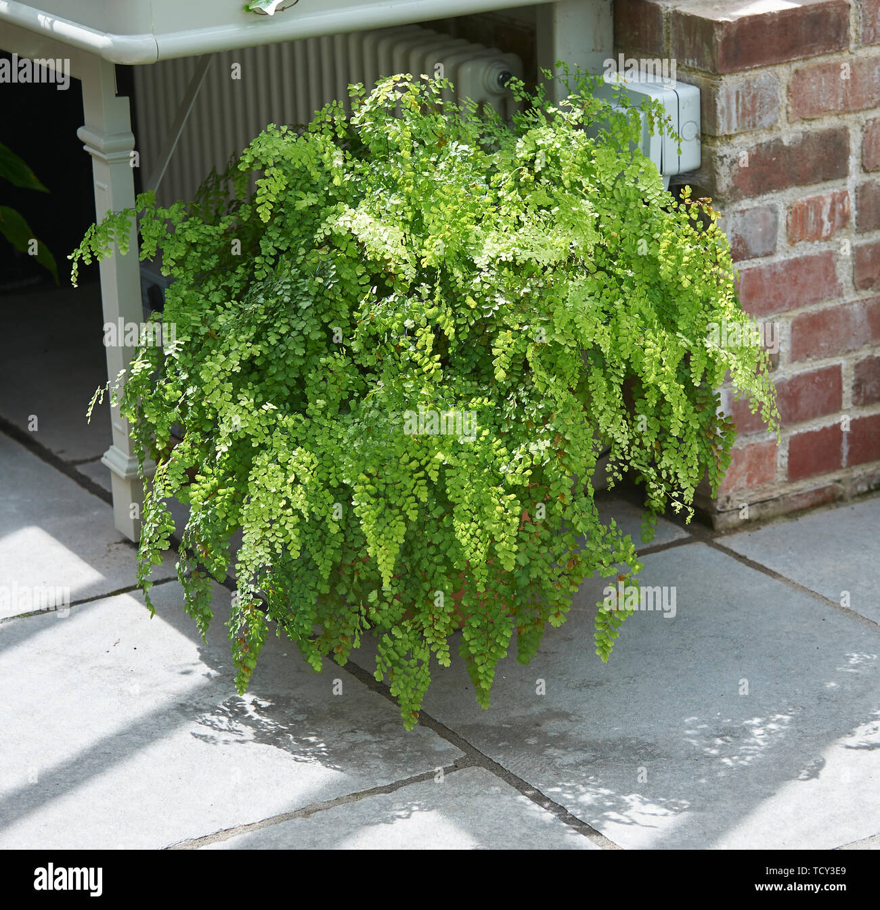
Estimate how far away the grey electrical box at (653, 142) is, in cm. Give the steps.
Opposite edges: (594, 94), (700, 94)
Physical size ≈ 27.4 cm
Size in pixels = 700 − 594 = 106 px
Focal length ≈ 1370 px
Depth = focal length × physical size / size in pixels = 1370 × 27.4 / 106 = 354.1 cm
